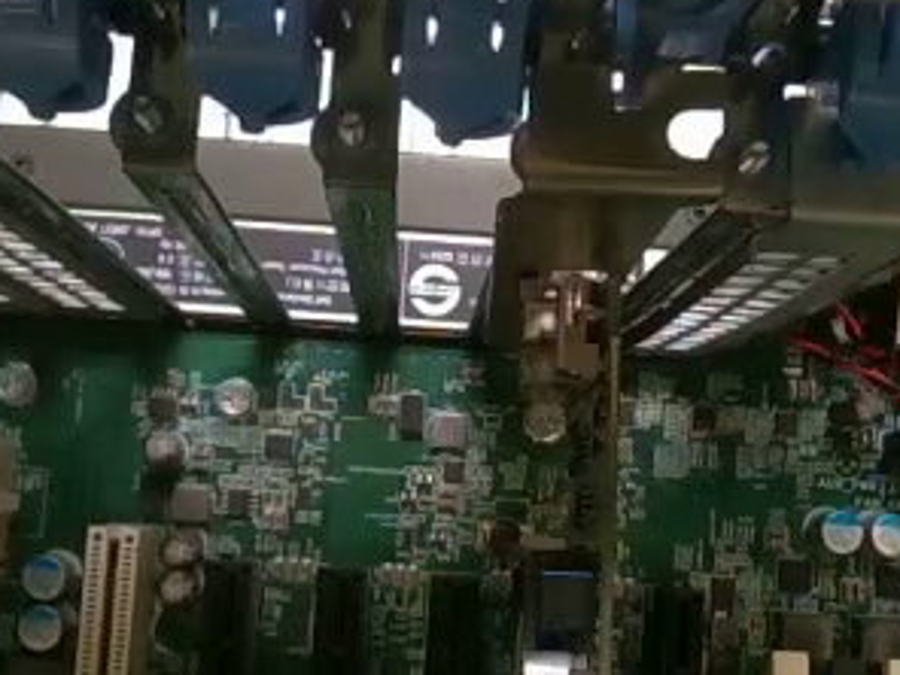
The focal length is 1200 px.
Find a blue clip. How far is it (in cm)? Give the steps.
Location: (266, 19)
Edges: (192, 42), (313, 38)
Span in pixels = √((313 - 192)² + (42 - 38)²) = 121 px
Actual span ≈ 1.1 cm
Distance from the camera = focal length · actual span / span in pixels = 1200 · 1.1 / 121 = 10.9 cm
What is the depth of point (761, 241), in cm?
13.0
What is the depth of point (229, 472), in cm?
22.7
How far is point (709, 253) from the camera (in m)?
0.14
